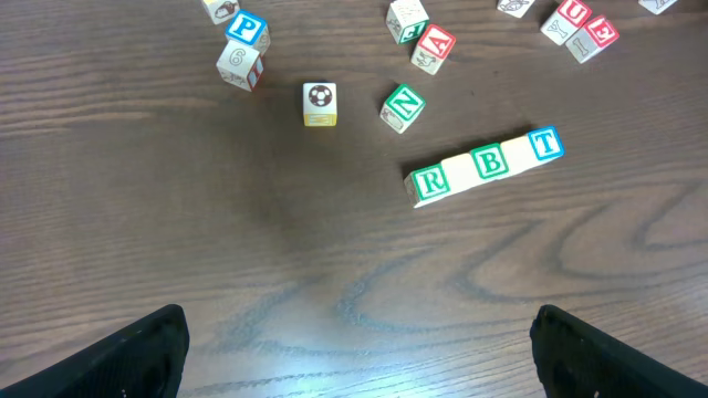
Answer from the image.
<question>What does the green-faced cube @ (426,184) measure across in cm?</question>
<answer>3.8 cm</answer>
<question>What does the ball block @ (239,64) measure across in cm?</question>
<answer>3.9 cm</answer>
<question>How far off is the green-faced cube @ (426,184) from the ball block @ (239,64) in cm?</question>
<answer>19.9 cm</answer>
